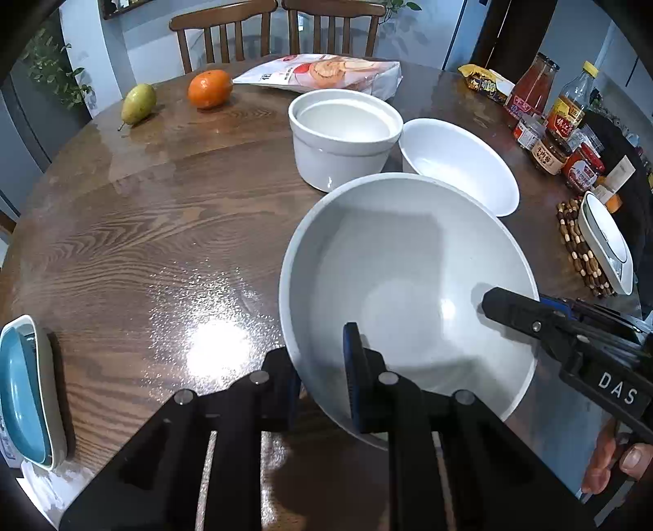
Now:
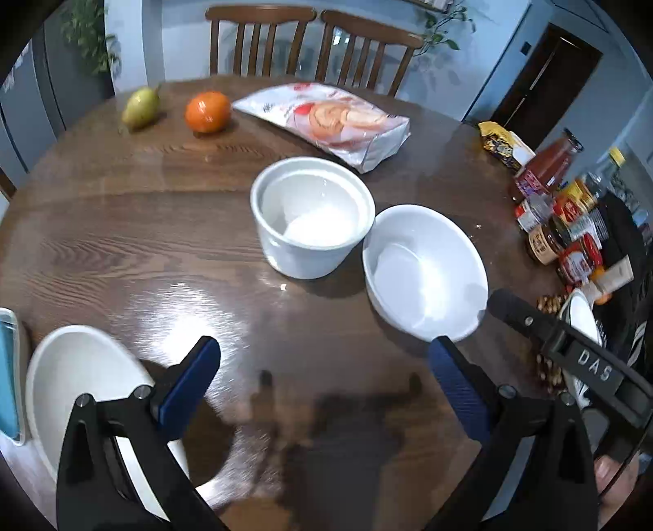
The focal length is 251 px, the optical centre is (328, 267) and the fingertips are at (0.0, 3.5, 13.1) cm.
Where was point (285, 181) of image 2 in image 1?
[312, 109]
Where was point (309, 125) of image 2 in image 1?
[312, 79]
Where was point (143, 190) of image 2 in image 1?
[159, 164]
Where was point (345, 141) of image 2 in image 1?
[349, 84]
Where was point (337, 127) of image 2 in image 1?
[339, 74]
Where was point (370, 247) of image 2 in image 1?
[405, 149]
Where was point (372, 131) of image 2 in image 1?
[372, 72]
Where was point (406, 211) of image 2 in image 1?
[424, 123]
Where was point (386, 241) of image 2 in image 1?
[413, 154]
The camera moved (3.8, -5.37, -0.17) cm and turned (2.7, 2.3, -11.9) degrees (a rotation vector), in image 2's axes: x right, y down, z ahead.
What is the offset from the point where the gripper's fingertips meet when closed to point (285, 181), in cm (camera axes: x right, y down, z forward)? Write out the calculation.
Match in image 1: (312, 109)
Lens distortion: too large to triangulate
Depth by eye: about 18.0 cm
Right of the camera: about -3.3 cm
Down from the camera: about -6.6 cm
Offset = (right, down, depth) - fingertips = (-3.3, -6.6, 18.0) - (0.0, 3.5, 13.1) = (-3.3, -10.1, 4.9) cm
Is that point where the fingertips would close? no
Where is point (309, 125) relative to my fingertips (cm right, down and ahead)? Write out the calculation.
Match in image 1: (312, 79)
Lens distortion: too large to triangulate
Depth by eye: about 25.0 cm
Right of the camera: about -2.1 cm
Down from the camera: about -16.1 cm
Offset = (right, down, depth) - fingertips = (-2.1, -16.1, 25.0) - (0.0, 3.5, 13.1) = (-2.1, -19.6, 11.9) cm
Is that point where the fingertips would close? no
